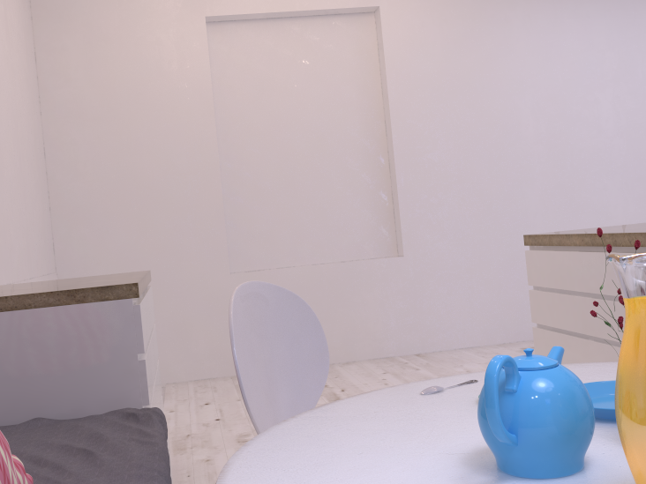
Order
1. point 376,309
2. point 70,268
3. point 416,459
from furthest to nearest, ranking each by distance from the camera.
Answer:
point 376,309
point 70,268
point 416,459

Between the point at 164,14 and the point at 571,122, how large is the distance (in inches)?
119

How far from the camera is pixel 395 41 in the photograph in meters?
5.56

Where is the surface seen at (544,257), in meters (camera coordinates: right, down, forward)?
(0.87, 0.06, 3.15)

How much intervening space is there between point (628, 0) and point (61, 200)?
4.34 m

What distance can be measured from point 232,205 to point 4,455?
421cm

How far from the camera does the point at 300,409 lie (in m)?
1.90

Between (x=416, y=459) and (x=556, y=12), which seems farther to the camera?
(x=556, y=12)

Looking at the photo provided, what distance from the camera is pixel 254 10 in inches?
212

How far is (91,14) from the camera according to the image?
5.17 metres

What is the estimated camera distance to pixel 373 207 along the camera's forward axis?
5671 millimetres

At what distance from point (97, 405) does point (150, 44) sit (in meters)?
3.52

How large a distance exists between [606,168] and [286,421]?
5.07 metres

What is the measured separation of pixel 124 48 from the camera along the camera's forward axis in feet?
17.1

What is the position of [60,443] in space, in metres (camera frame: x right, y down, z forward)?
(-0.64, 0.49, 1.89)

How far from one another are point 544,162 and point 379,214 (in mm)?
1265

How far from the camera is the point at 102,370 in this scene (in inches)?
90.1

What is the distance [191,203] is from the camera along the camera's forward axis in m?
5.30

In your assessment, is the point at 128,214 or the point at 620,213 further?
the point at 620,213

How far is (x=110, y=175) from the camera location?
520cm

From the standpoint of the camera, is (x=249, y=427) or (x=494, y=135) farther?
(x=494, y=135)

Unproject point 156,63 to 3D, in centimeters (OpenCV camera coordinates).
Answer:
(-113, -121, 525)

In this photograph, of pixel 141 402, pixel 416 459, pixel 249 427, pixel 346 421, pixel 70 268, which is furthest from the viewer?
pixel 70 268
